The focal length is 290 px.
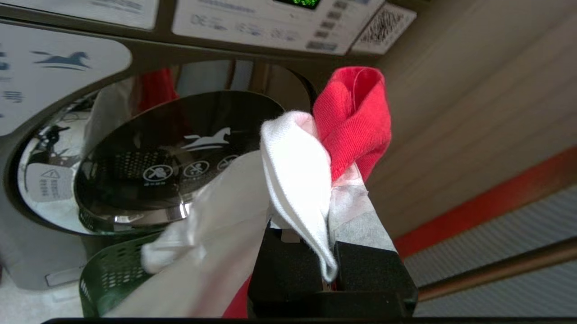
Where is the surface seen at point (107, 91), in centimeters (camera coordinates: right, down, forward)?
(-21.1, -8.3, 33.5)

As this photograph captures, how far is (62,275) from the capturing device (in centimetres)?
75.5

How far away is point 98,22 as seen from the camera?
26.4cm

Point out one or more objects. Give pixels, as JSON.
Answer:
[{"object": "red-pink garment", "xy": [355, 117]}, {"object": "white garment", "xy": [295, 180]}, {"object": "orange-red strip", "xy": [487, 202]}]

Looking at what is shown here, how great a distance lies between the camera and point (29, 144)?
34.9 cm

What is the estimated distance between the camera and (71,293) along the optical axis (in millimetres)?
853

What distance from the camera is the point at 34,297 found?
811 millimetres

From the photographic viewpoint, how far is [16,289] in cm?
80.2

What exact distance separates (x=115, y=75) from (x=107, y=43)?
0.04 meters

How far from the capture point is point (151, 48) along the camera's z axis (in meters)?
0.31

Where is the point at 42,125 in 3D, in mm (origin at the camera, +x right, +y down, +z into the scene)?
(-284, -43, 332)

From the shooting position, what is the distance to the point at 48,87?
295 mm
